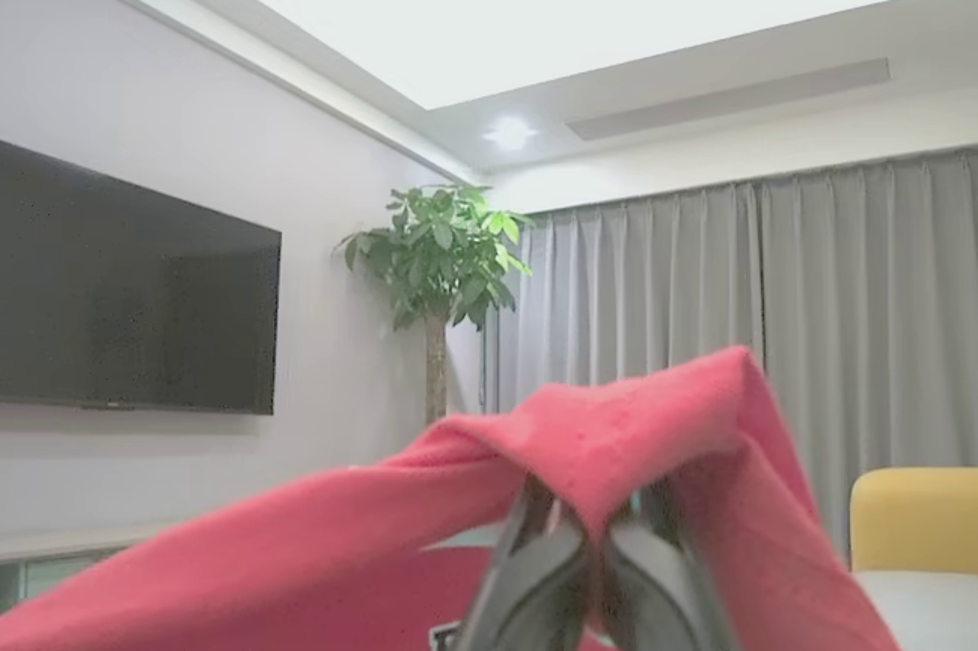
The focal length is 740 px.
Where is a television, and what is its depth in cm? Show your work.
Position in the image: (71, 288)
Endpoints: (67, 404), (86, 170)
Size in the image = sqrt((86 - 67)^2 + (404 - 170)^2) = 235 px
True size: about 70.8 cm
Distance = focal length * true size / size in the image = 740 * 70.8 / 235 = 222.9 cm
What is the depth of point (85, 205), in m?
2.20
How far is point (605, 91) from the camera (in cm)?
332.7
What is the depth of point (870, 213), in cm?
344.6
